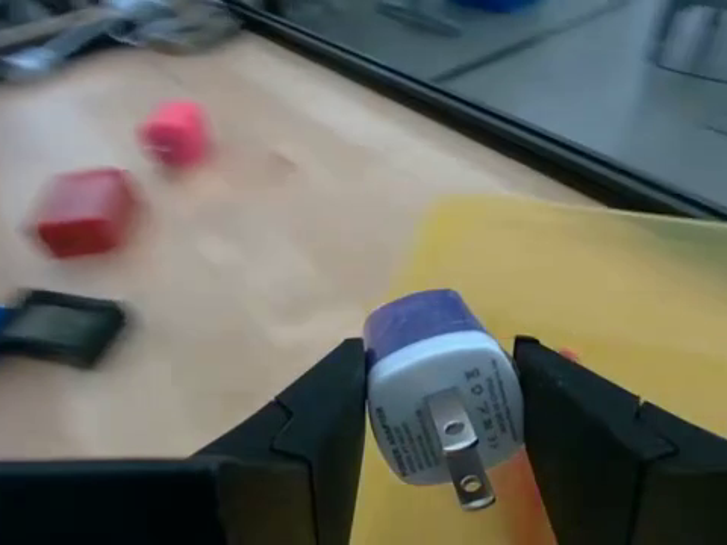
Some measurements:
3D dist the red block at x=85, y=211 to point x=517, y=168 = 273mm
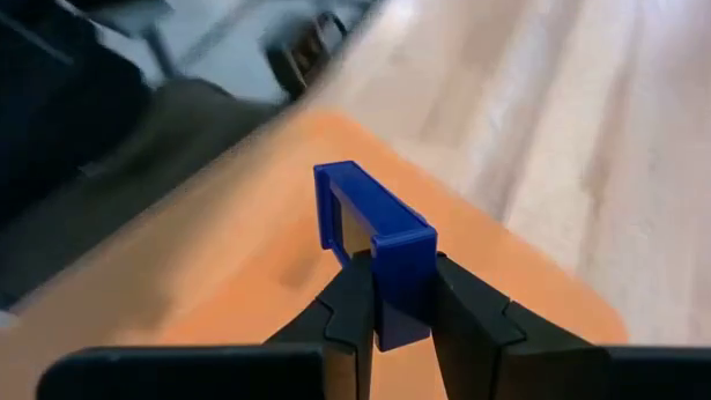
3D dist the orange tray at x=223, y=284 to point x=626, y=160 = 260mm
